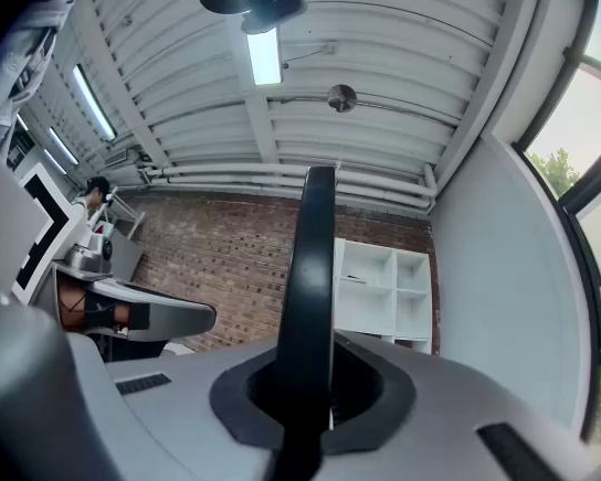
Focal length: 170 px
[request] How do the point at (222, 306) and the brick wall at (220, 256) compare, which is closer to the camera?
[reply] The point at (222, 306).
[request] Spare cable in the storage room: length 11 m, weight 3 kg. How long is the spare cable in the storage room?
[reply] The spare cable is 11 m long.
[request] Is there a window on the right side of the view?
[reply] Yes, there is.
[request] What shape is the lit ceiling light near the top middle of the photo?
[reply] It is a long, narrow rectangle.
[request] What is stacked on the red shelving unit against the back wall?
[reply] The shelving unit is white, not red, and it looks mostly empty.
[request] how far away is the point at (412, 296) from the camera in this shot
In feet, please. No need to be exact. Write numbers in words.
[reply] Four feet.
[request] How far does the point at (373, 93) sit from the brick wall at (220, 256) (feet)? No need to be exact. Write numbers in words.
[reply] Seven feet.
